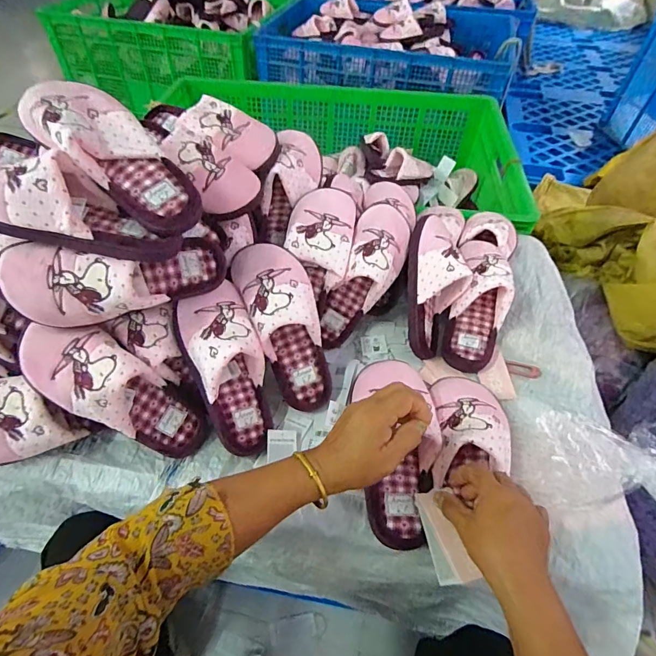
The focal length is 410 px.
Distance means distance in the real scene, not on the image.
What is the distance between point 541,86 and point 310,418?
248.4 centimetres

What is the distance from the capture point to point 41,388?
45.2cm

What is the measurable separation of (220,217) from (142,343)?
0.208 metres

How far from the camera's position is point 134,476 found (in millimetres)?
504

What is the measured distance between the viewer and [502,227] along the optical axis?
2.504ft

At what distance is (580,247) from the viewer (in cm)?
126.6

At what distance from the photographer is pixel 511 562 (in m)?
0.367

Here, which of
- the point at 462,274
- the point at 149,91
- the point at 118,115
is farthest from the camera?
the point at 149,91

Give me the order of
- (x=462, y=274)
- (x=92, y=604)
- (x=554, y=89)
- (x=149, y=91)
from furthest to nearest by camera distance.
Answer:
(x=554, y=89) > (x=149, y=91) > (x=462, y=274) > (x=92, y=604)

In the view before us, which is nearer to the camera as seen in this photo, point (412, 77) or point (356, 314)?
point (356, 314)

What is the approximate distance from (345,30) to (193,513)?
191.0 centimetres

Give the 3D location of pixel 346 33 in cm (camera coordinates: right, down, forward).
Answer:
(7.1, -116.1, 167.3)

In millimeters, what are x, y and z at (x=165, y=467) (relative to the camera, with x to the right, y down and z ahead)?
(-210, 180, 517)

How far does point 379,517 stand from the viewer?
46.9 centimetres

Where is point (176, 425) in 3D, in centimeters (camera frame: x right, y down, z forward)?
(-19.9, 12.8, 52.4)

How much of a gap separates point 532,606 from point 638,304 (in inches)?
39.46

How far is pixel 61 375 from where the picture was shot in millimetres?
455

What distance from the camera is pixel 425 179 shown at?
4.115ft

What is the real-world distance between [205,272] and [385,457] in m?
0.317

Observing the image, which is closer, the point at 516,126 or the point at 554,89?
the point at 516,126

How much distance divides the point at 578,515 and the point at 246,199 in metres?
0.587

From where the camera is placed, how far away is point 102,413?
1.523ft

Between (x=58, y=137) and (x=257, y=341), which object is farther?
(x=257, y=341)
